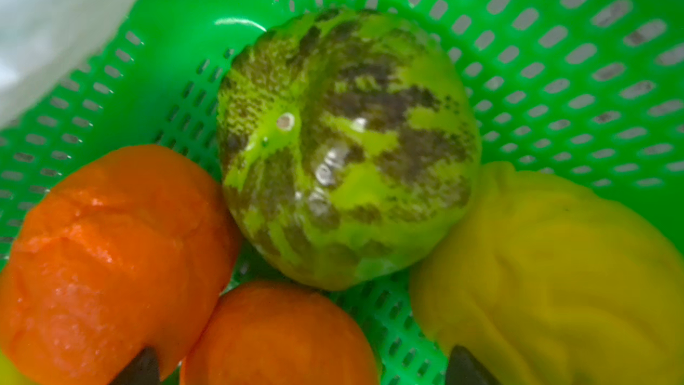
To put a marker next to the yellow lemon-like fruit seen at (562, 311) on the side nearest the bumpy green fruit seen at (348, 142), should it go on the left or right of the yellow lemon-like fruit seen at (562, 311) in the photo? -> left
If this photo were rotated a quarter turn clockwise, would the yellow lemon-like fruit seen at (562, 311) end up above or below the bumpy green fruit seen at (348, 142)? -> below
